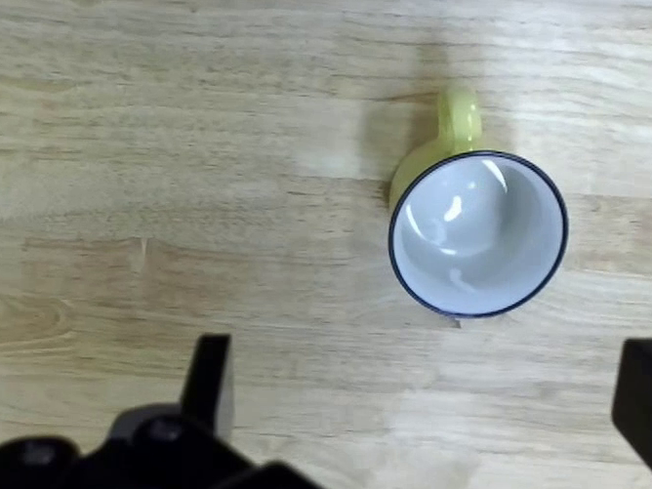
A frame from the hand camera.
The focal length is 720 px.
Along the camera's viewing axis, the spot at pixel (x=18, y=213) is 48 cm out.
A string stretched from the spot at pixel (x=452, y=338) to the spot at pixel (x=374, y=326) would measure 6 cm.
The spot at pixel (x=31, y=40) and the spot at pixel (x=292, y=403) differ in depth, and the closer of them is the spot at pixel (x=31, y=40).
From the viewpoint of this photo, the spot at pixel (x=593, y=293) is 50 cm away.
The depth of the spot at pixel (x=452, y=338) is 51 cm.
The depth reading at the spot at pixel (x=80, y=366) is 52 cm.
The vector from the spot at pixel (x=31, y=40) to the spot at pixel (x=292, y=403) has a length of 30 cm.
